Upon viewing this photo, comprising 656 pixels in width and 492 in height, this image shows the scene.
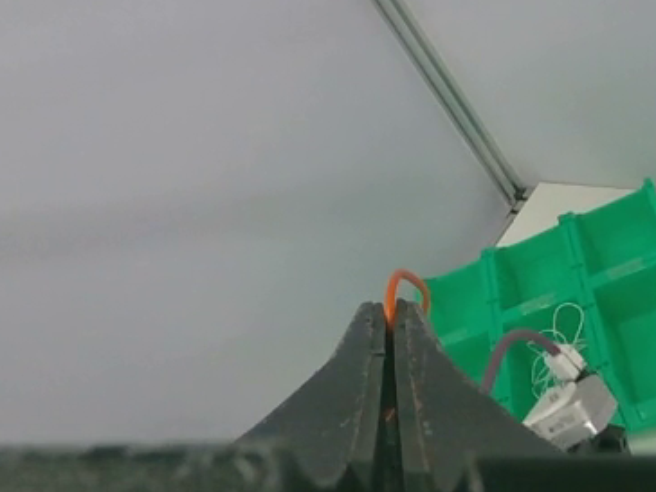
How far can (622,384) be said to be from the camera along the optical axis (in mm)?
733

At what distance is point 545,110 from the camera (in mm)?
987

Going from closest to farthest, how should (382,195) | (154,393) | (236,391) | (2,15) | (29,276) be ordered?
(2,15)
(29,276)
(154,393)
(236,391)
(382,195)

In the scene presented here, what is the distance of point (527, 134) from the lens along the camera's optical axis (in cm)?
106.0

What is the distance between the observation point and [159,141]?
33.97 inches

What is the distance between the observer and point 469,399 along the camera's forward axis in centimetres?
9.1

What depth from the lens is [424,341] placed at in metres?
0.12

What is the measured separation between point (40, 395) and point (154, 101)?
36.1 cm

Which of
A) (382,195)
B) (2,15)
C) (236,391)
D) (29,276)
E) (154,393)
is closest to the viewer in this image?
(2,15)

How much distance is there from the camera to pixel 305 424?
8.6 cm

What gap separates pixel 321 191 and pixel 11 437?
1.584 ft

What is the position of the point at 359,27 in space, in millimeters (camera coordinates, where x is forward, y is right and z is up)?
(996, 46, 311)

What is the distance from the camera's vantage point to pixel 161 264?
0.89 meters

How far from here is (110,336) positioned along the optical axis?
2.841 ft

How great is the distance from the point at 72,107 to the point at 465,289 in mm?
592

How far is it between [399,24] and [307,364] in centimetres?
51.3

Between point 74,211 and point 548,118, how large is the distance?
0.65m

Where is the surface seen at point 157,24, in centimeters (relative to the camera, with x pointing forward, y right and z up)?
(84.1, -19.8, 26.1)

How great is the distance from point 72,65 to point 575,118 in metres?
0.65

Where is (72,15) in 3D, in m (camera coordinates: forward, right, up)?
(0.790, -0.277, 0.253)

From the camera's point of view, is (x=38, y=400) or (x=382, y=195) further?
(x=382, y=195)

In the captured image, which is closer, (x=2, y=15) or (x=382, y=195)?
(x=2, y=15)

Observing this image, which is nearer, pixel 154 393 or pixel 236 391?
pixel 154 393
